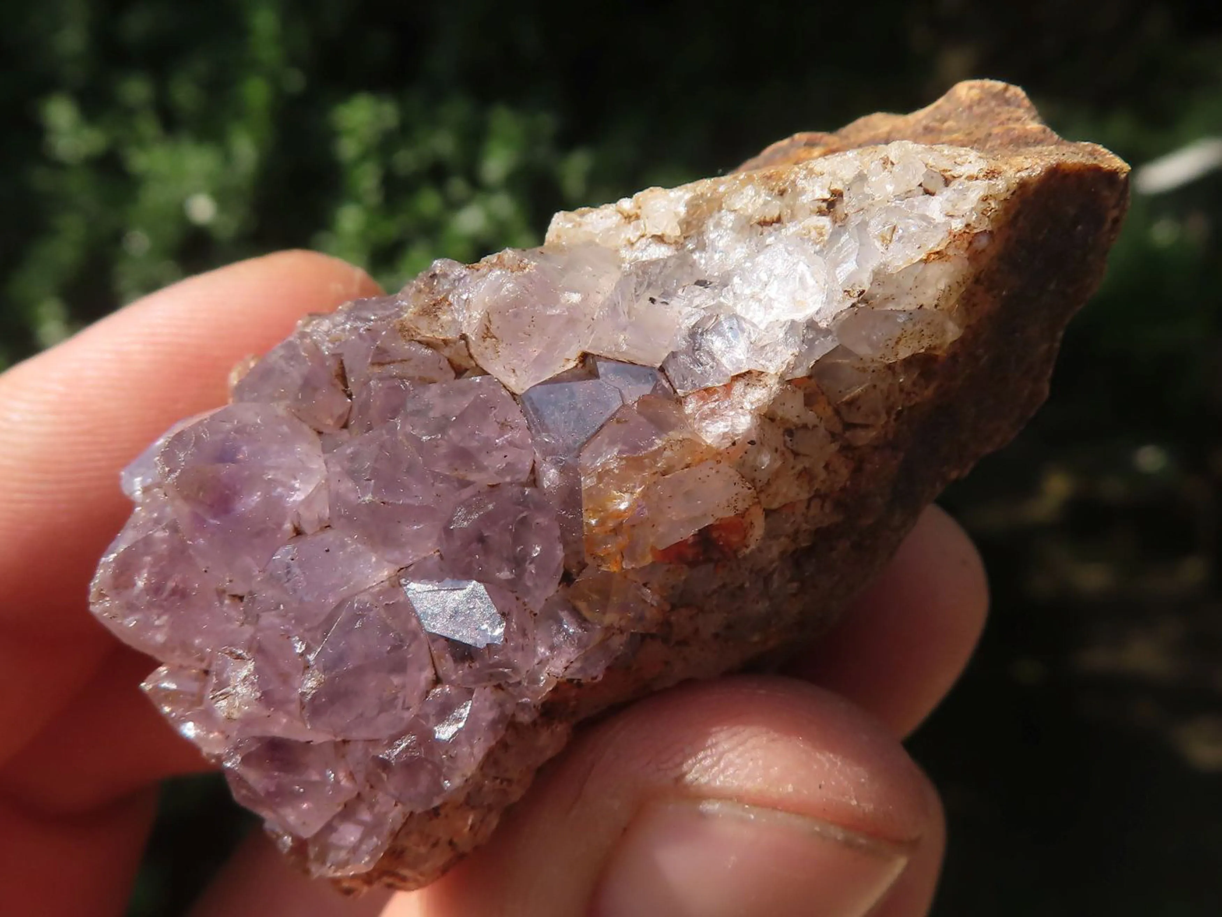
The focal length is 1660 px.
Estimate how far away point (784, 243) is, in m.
0.096
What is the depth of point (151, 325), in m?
0.123
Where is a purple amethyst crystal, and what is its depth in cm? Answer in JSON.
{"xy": [568, 479], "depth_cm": 9.5}
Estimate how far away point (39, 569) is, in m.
0.115
